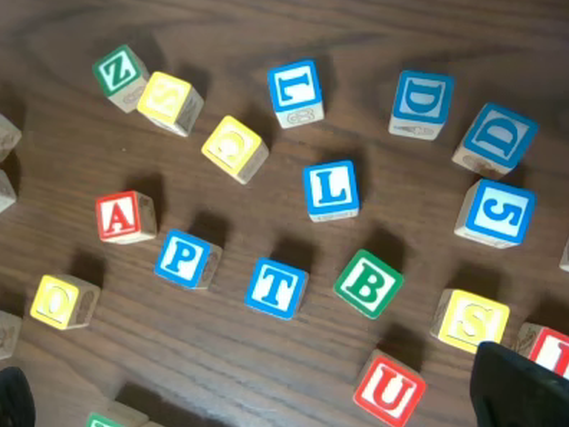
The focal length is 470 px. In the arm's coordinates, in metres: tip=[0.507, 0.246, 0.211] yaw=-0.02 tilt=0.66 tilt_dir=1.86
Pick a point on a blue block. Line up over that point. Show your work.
Blue block: pixel (278, 279)
Going straight down, the gripper lands at: (314, 343)
Offset right in the image ≈ -0.019 m
Offset up in the image ≈ 0.039 m
Image right, in the arm's axes = (cos(yaw), sin(yaw)) = (cos(-0.02), sin(-0.02)) = (1.000, -0.020)
Image up, in the arm's axes = (-sin(yaw), cos(yaw)) = (0.020, 1.000)
Move = offset right * image right + offset up * image up = -0.019 * (1.000, -0.020) + 0.039 * (0.020, 1.000) = (-0.018, 0.039) m
Target = tip + move = (0.507, 0.246) + (-0.018, 0.039) = (0.489, 0.285) m
Distance to move = sqrt((-0.018)^2 + 0.039^2) = 0.043 m
Lined up before moving (within 0.02 m)? 0.043 >= 0.02, so no
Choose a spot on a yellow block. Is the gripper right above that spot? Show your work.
Yellow block: pixel (233, 143)
Going straight down, the gripper lands at: (314, 343)
Offset right in the image ≈ -0.045 m
Offset up in the image ≈ 0.124 m
Image right, in the arm's axes = (cos(yaw), sin(yaw)) = (cos(-0.02), sin(-0.02)) = (1.000, -0.020)
Image up, in the arm's axes = (-sin(yaw), cos(yaw)) = (0.020, 1.000)
Move = offset right * image right + offset up * image up = -0.045 * (1.000, -0.020) + 0.124 * (0.020, 1.000) = (-0.043, 0.125) m
Target = tip + move = (0.507, 0.246) + (-0.043, 0.125) = (0.464, 0.371) m
Distance to move = sqrt((-0.043)^2 + 0.125^2) = 0.132 m
Lined up (within 0.02 m)? 0.132 >= 0.02, so no
